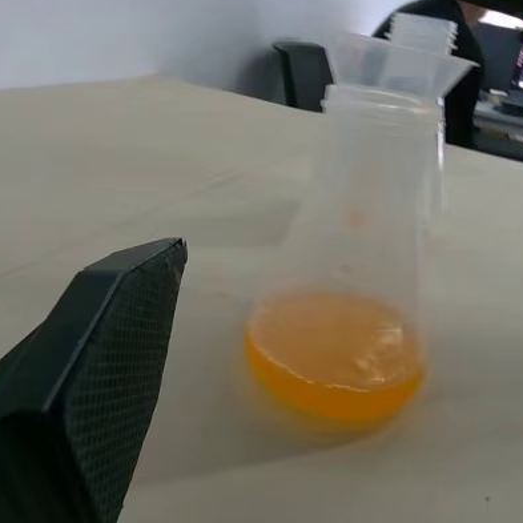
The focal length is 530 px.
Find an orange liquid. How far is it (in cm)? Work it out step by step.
Location: (350, 358)
Endpoints: (248, 357), (422, 357)
Size in pixels = 422 − 248 = 174 px
Actual size ≈ 8.3 cm
Distance from the camera = focal length × actual size ÷ size in pixels = 530 × 8.3 ÷ 174 = 25.3 cm
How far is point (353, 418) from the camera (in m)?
0.225
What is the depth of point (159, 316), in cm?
8.7
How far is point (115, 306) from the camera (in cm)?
6.9
